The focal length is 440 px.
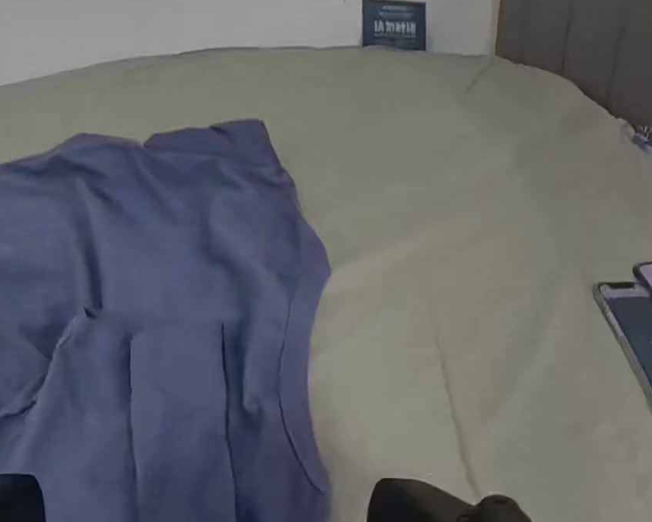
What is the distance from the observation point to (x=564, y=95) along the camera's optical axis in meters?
0.703

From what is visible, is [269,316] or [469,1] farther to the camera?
[469,1]

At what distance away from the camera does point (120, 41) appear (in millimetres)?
963

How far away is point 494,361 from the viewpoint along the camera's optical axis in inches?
11.45

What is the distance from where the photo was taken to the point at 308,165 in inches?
18.53

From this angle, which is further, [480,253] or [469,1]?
[469,1]

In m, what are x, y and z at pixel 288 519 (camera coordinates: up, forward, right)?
(-0.125, 0.190, -0.013)

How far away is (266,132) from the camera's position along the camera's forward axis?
1.498 ft

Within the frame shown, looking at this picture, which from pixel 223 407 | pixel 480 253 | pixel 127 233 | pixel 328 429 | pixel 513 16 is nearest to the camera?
pixel 223 407

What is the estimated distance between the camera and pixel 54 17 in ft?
2.878

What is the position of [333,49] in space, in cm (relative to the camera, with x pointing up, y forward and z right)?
(51.8, 101.8, 4.1)

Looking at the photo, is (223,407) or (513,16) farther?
(513,16)

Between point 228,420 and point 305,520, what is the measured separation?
0.067 m

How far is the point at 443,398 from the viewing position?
26.6cm

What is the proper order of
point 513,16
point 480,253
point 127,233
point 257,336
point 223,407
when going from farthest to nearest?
point 513,16 > point 480,253 > point 127,233 > point 257,336 > point 223,407

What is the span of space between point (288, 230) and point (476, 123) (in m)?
0.379

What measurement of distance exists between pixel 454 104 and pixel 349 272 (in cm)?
43.6

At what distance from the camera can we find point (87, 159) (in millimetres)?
391

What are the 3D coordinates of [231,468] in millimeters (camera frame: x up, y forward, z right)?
(-102, 196, -42)

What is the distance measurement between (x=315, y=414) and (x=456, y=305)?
142mm

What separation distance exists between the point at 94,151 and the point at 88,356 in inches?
10.23

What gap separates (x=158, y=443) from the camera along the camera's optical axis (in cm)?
19.3

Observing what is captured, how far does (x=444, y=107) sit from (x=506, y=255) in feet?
1.116
